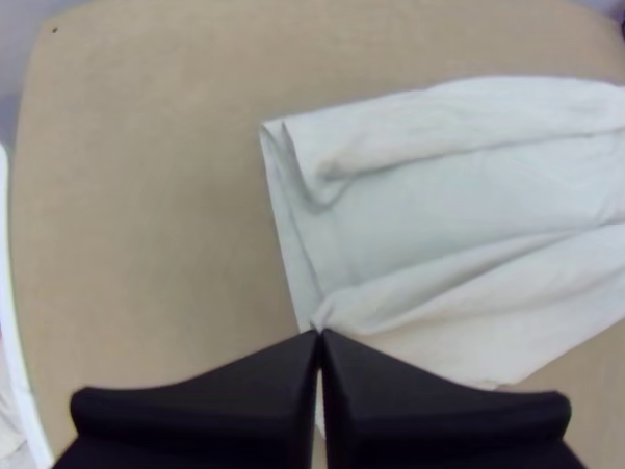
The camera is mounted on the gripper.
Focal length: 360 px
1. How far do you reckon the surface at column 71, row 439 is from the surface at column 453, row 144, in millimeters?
That's roughly 349 millimeters.
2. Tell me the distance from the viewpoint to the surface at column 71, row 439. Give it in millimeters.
Approximately 169 millimeters.
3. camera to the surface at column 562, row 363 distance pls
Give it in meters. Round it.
The camera is 0.23 meters from the surface at column 562, row 363.
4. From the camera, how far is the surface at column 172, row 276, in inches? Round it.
The surface at column 172, row 276 sits about 8 inches away.
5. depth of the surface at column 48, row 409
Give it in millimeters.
It's about 171 millimeters away.
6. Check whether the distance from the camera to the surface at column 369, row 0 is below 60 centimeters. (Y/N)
Y.
